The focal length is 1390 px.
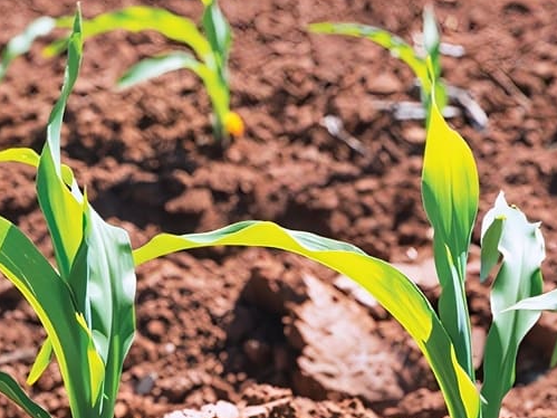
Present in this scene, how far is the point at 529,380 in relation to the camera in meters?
2.35

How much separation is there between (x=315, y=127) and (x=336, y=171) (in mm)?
156

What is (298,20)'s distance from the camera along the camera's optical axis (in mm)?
3266

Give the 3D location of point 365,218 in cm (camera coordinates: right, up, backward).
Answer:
(16, -2, -265)

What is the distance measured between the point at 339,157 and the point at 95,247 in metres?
1.24

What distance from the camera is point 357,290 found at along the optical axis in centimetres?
246

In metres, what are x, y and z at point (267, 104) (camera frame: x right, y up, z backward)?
(-0.02, 0.22, -2.94)

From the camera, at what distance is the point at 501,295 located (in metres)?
1.71

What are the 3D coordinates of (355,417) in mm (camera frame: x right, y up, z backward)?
(114, -311, -2106)

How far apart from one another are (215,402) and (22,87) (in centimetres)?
104

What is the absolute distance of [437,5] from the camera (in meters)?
3.33

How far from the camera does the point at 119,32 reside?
3182 mm

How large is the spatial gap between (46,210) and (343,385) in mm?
811

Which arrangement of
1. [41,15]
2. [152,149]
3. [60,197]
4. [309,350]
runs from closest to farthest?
[60,197] < [309,350] < [152,149] < [41,15]

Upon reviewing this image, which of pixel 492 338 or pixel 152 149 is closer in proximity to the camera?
pixel 492 338

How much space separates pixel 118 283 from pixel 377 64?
59.6 inches

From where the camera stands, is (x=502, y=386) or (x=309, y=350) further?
(x=309, y=350)

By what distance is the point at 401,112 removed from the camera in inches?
113

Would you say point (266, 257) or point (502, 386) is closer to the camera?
point (502, 386)

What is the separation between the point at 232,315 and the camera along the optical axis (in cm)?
241

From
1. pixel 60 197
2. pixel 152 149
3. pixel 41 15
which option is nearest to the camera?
pixel 60 197

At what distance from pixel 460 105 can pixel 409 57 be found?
1.35 feet

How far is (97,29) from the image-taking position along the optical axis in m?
2.50
